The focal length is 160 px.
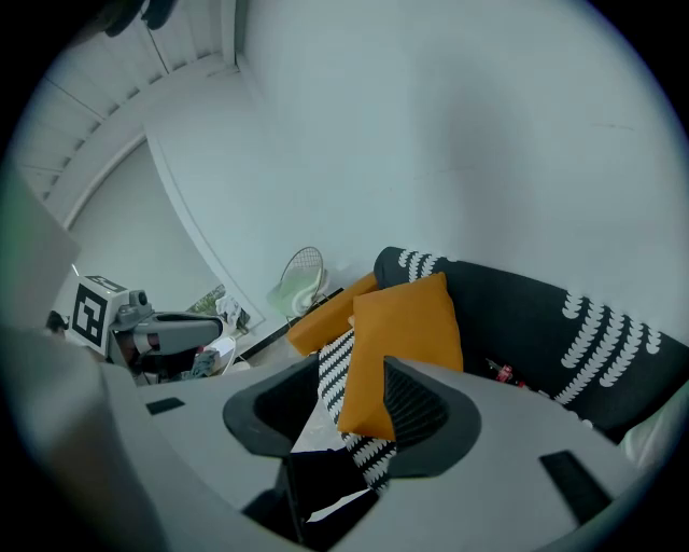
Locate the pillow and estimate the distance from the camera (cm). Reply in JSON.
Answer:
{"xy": [405, 322], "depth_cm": 48.8}

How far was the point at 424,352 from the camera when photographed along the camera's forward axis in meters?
0.409

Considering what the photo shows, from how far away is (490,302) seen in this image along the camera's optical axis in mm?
389

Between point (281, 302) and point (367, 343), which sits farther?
point (281, 302)

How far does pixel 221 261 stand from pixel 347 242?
1.111 m

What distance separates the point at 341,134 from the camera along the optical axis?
60.3cm

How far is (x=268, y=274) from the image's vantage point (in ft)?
4.661

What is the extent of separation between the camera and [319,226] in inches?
57.59

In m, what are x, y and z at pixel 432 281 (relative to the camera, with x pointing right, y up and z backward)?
(0.296, -0.021, -0.523)

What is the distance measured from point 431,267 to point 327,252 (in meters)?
1.101

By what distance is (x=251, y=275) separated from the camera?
1.360 m

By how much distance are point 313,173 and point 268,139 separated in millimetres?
637

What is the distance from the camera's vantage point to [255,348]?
1.508m

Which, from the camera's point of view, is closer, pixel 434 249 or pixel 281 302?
pixel 434 249

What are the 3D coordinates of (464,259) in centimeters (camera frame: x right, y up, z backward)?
(39.5, 5.5, -47.3)

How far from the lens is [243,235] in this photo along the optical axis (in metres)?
1.247

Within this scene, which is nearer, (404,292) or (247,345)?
(404,292)

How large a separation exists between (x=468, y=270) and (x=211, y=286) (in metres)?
1.960
